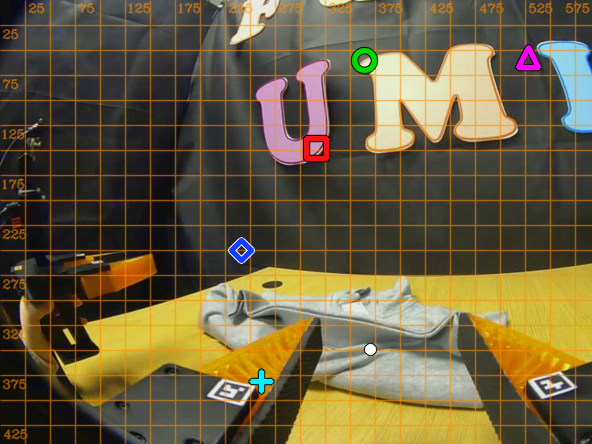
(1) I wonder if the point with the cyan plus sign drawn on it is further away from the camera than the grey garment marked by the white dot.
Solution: No
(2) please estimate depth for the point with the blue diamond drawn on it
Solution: 98.1 centimetres, roughly.
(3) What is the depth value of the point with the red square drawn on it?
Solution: Looks like 72.3 centimetres.
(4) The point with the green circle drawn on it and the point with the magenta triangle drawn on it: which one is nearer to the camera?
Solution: The point with the magenta triangle drawn on it, it seems.
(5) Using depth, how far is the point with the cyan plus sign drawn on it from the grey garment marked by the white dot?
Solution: My estimate is 23.5 centimetres.
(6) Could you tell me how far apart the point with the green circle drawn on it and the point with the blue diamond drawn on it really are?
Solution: My estimate is 77.9 centimetres.
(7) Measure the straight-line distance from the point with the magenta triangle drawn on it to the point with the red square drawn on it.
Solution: They're about 61.5 centimetres apart.
